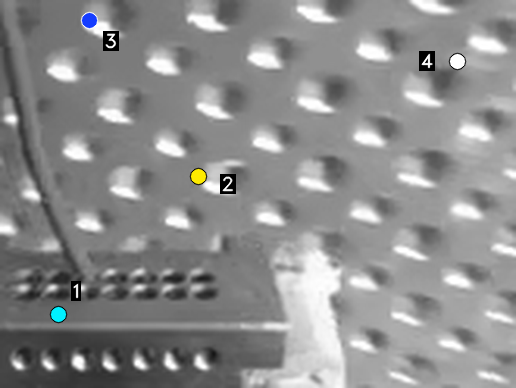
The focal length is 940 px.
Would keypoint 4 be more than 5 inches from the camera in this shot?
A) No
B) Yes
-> B
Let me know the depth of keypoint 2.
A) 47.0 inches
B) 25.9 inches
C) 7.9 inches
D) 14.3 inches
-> C
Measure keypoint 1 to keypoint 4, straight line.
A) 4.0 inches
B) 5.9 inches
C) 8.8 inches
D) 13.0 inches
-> A
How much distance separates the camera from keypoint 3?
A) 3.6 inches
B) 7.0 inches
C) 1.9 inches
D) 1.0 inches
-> B
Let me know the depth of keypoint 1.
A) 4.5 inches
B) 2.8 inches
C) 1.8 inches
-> A
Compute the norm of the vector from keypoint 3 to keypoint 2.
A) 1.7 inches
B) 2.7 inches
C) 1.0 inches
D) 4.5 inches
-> A
